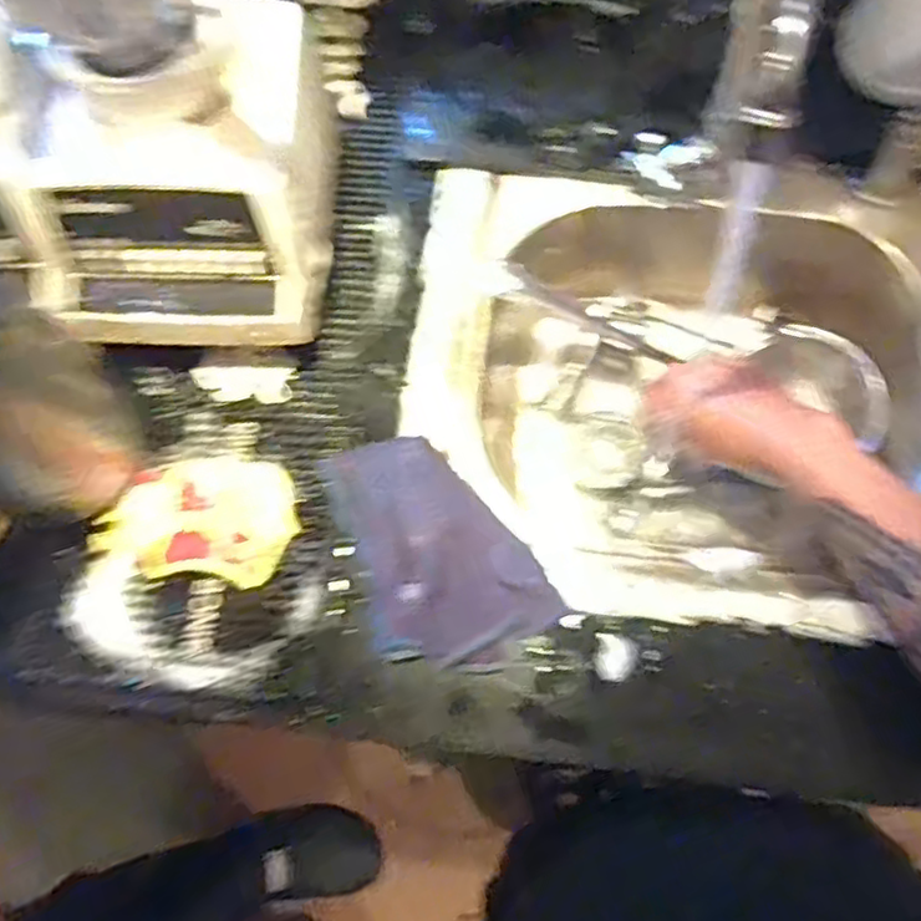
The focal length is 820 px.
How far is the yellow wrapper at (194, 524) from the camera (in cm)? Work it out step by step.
Edges: (103, 513), (299, 532)
True size: about 13.0 cm
Apparent size = sqrt((299 - 103)^2 + (532 - 513)^2) = 197 px
Depth = focal length * true size / apparent size = 820 * 13.0 / 197 = 54.1 cm
